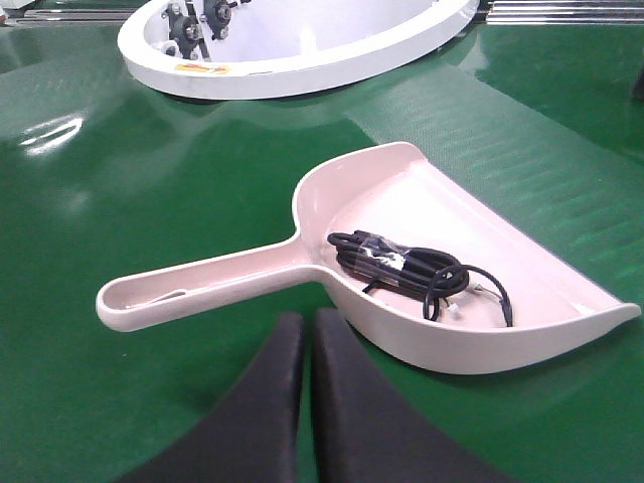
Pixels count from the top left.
### camera to the surface at (388, 398) distance pls
In centimetres, please. No need to be exact. Don't use digits.
Eight centimetres.

### At what distance from the camera does the surface at (360, 47) appear? In centimetres, please. No need to be exact. Don't use digits.
Sixty centimetres.

### What is the distance between the camera and the surface at (230, 20)? In centimetres, please. No need to be exact. Don't use digits.
One hundred three centimetres.

### Estimate how far from the lens the surface at (630, 39) is. In centimetres, please. No need to be exact. Don't use digits.
Fifty-eight centimetres.

### What's the distance to the surface at (430, 114) from the camera position? In centimetres, please. No need to be exact. Don't use digits.
Fifty-three centimetres.

